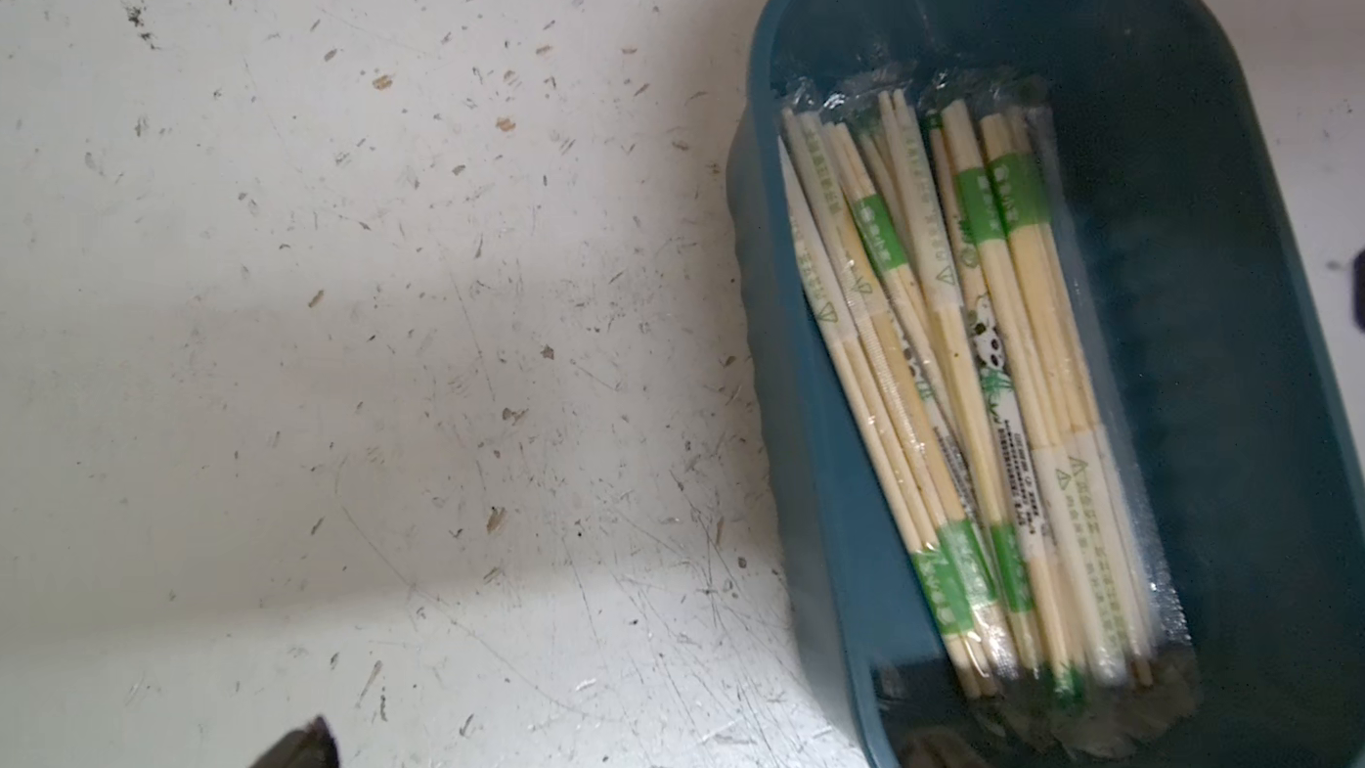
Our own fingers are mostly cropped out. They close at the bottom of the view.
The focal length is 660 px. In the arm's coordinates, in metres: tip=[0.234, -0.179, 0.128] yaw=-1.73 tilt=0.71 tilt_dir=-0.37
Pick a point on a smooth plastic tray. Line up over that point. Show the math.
Smooth plastic tray: at (1064, 7)
Going straight down, the gripper lands at: (557, 647)
Gap right in the picture ≈ 0.167 m
Gap up in the picture ≈ 0.198 m
Picture right, in the arm's axes = (cos(yaw), sin(yaw)) = (cos(-1.73), sin(-1.73)) = (-0.159, -0.987)
Picture up, in the arm's axes = (-sin(yaw), cos(yaw)) = (0.987, -0.159)
Move = gap right * picture right + gap up * picture up = 0.167 * (-0.159, -0.987) + 0.198 * (0.987, -0.159) = (0.169, -0.196) m
Target = tip + move = (0.234, -0.179) + (0.169, -0.196) = (0.403, -0.375) m
Distance to move = sqrt(0.169^2 + (-0.196)^2) = 0.259 m
Lined up to begin with (within 0.02 m)? 0.259 >= 0.02, so no
